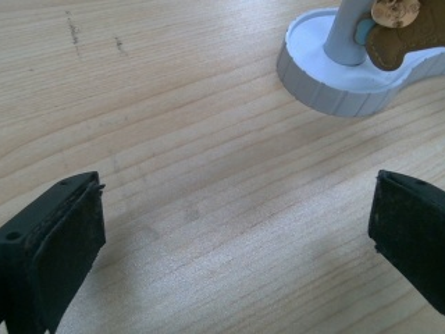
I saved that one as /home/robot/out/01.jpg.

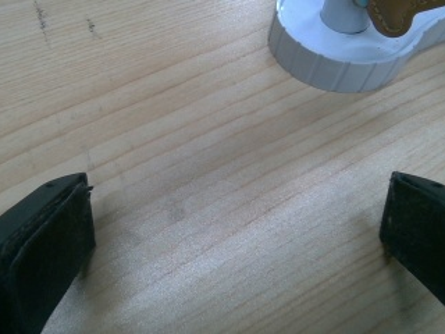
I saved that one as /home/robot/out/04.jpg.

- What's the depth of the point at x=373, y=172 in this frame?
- 11.0 cm
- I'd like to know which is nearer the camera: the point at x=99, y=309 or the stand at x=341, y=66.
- the point at x=99, y=309
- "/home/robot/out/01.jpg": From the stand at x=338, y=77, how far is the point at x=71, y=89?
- 12.2 cm
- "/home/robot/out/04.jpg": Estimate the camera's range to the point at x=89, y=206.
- 8.2 cm
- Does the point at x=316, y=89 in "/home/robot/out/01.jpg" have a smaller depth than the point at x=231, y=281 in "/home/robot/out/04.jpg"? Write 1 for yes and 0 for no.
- 0
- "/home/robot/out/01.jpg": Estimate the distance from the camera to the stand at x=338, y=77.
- 13.6 cm
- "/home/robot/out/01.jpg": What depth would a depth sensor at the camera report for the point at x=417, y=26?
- 11.3 cm
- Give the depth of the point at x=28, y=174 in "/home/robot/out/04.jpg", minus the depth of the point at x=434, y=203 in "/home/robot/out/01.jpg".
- 3.0 cm
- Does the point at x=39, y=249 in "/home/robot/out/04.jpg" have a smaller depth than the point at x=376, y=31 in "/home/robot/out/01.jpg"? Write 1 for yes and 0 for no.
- 1
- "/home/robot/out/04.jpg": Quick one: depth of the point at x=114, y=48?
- 13.3 cm
